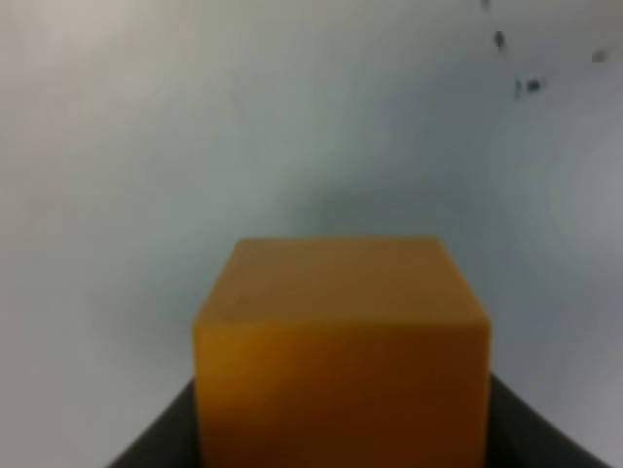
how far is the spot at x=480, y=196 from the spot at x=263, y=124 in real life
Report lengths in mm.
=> 71 millimeters
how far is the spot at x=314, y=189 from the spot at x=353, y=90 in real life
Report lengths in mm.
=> 31 millimeters
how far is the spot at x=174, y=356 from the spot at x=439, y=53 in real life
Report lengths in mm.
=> 121 millimeters
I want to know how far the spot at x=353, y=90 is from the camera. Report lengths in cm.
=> 16.9 centimeters
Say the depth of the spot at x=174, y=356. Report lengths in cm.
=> 18.8 centimeters
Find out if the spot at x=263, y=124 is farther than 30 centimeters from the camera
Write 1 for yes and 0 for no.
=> 0
